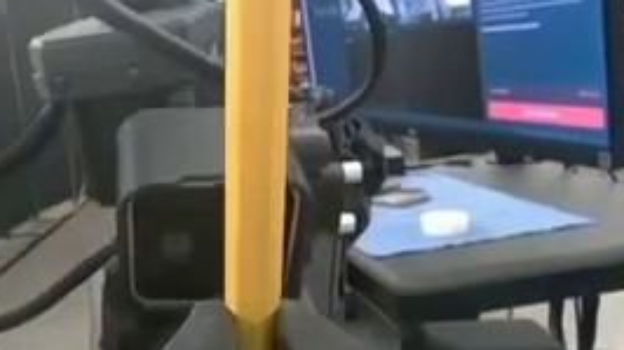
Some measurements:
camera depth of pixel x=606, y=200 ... 1131 millimeters.
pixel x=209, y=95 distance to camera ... 246 millimeters.
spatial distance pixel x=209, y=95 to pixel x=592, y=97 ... 602 millimeters.
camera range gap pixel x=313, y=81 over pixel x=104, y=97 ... 1125 millimeters.
